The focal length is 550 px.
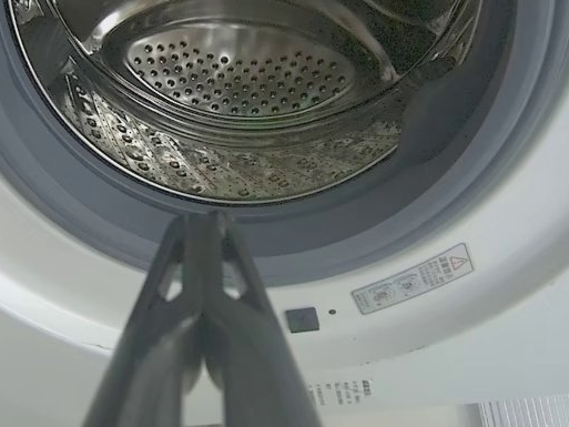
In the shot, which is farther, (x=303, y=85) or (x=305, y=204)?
(x=303, y=85)

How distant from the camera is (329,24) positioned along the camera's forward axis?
2.262 feet

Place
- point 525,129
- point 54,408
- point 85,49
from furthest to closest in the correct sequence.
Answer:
point 85,49 > point 54,408 > point 525,129

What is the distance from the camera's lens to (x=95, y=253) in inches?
14.92

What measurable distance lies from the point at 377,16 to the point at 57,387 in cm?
54.5

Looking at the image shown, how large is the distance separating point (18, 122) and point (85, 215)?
7.5 centimetres

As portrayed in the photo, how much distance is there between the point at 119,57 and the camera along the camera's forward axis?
27.30 inches

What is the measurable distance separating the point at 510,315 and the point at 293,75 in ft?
1.48

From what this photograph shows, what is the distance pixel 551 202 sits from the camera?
1.153 feet

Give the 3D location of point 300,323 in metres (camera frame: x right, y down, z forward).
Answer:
(0.010, 0.082, 0.416)

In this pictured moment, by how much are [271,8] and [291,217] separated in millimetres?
376

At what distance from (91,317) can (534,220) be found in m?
0.32

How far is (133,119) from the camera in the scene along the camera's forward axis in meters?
0.70

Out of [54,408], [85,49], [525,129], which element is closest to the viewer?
[525,129]

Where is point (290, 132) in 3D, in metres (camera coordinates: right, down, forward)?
(0.006, -0.113, 0.767)

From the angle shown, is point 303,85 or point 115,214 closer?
point 115,214

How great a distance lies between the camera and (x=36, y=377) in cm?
42.8

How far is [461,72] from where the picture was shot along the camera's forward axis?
34.5 centimetres

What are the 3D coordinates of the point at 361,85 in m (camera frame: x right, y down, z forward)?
(0.099, -0.168, 0.733)

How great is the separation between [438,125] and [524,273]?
11.1 centimetres

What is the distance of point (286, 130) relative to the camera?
767mm

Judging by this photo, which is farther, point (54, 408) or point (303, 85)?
point (303, 85)

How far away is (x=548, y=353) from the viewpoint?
0.41 metres
